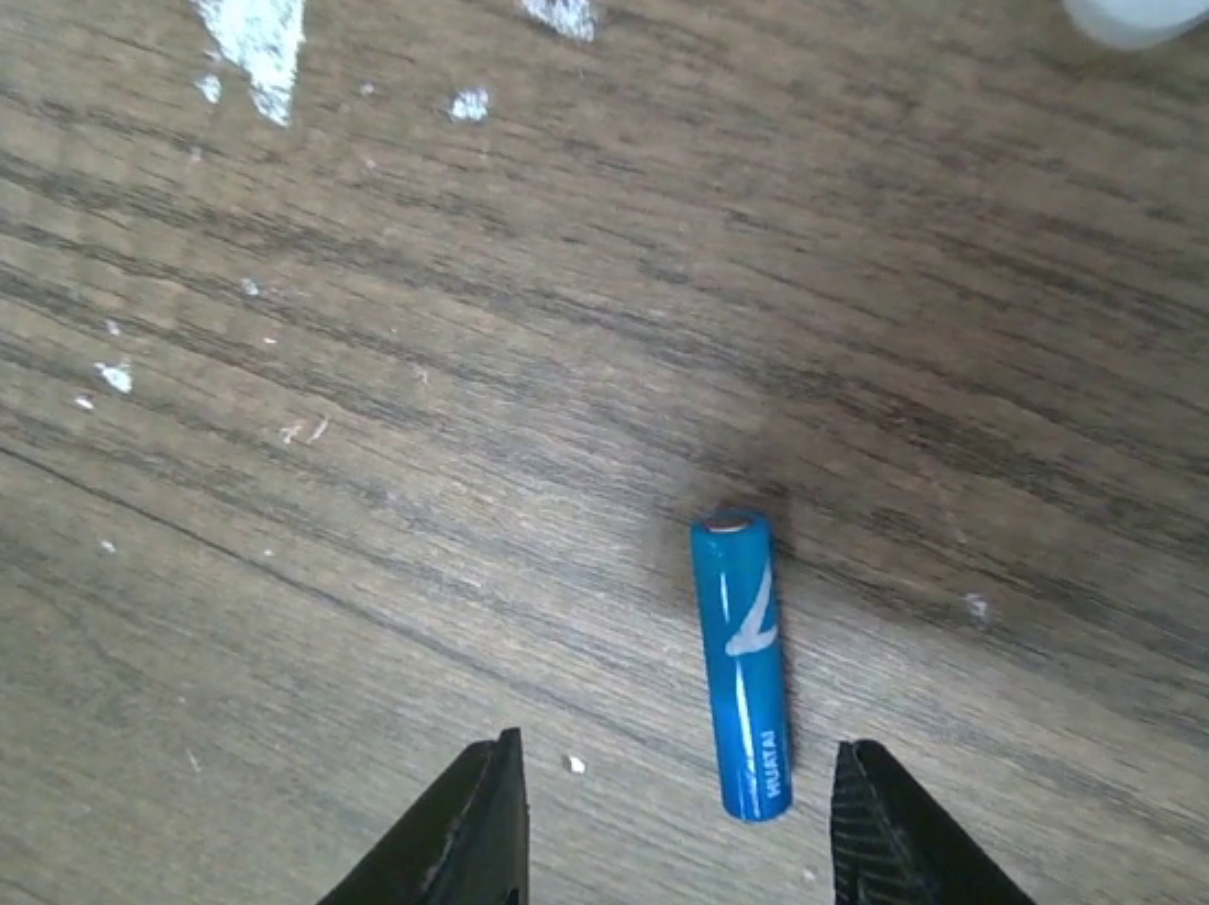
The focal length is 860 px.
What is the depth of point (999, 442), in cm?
10.7
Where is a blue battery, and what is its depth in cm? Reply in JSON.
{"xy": [730, 541], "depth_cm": 10.9}
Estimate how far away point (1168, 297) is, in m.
0.099
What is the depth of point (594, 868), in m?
0.140
